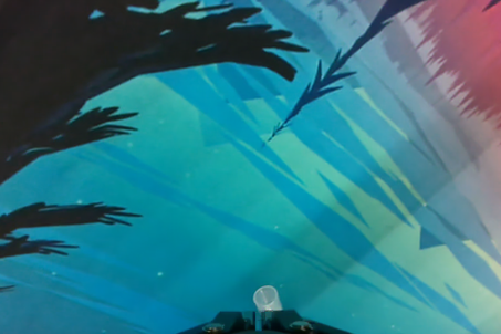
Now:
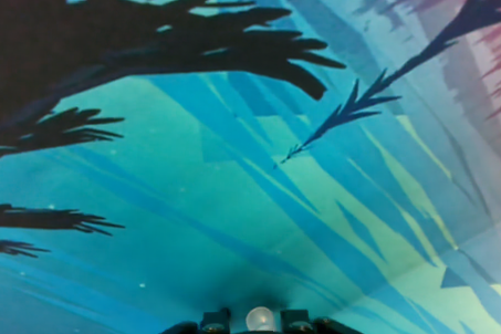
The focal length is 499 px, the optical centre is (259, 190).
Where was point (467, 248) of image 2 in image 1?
[434, 204]
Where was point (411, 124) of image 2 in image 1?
[368, 95]
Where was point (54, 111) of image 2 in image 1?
[81, 111]
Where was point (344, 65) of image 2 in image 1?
[307, 49]
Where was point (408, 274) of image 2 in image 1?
[389, 236]
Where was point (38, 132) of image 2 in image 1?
[67, 132]
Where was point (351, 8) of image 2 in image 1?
[306, 2]
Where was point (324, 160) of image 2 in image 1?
[303, 135]
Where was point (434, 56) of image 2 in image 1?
[375, 35]
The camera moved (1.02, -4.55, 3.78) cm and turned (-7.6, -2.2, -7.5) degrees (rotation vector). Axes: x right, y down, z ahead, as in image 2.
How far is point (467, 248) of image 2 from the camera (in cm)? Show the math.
Match in image 1: (434, 204)
Lens distortion: small
Corrected for the turn = (434, 204) rotated by (7.6, 2.2, 7.5) degrees = (457, 162)
Shift in y = 162 − 248 = -86 px
Pixels from centre = 162 − 190 = -28 px
Depth = (focal length × move down − pixels from centre × move ahead) ÷ shift = (499 × (-4.55) − (-28) × 3.78) ÷ (-86) = (-2270.45 − (-105.84)) ÷ (-86) = -2164.61 ÷ (-86) = 25.2 cm
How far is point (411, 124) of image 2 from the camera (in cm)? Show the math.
Match in image 1: (368, 95)
Lens distortion: small
Corrected for the turn = (368, 95) rotated by (7.6, 2.2, 7.5) degrees = (409, 40)
Shift in y = 40 − 124 = -84 px
Pixels from centre = 40 − 190 = -150 px
Depth = (focal length × move down − pixels from centre × move ahead) ÷ shift = (499 × (-4.55) − (-150) × 3.78) ÷ (-84) = (-2270.45 − (-567)) ÷ (-84) = -1703.45 ÷ (-84) = 20.3 cm
